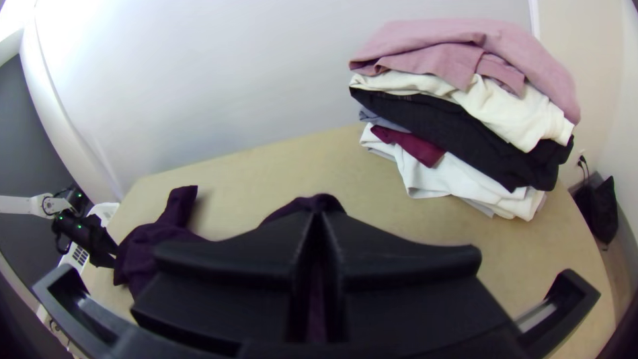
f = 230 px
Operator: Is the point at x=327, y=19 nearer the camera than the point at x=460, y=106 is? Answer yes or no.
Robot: No
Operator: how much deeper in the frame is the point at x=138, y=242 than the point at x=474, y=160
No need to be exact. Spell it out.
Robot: Thirteen centimetres
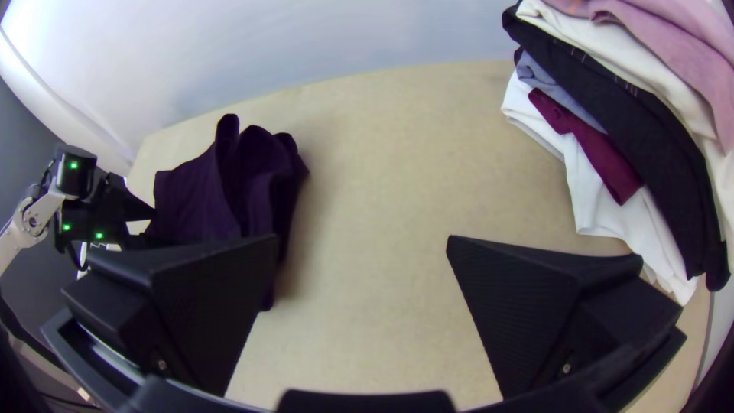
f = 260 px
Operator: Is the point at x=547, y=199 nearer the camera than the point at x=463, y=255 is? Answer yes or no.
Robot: No
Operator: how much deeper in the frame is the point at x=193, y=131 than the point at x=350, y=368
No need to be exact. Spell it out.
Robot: Twenty-seven centimetres
